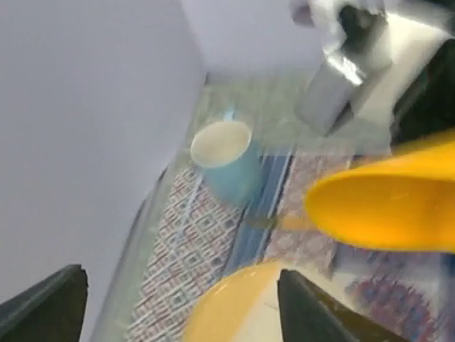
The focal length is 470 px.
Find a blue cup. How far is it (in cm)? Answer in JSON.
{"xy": [223, 149], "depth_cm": 58.5}
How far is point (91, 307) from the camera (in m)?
0.615
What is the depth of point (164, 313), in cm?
58.8
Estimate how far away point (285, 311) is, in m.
0.138
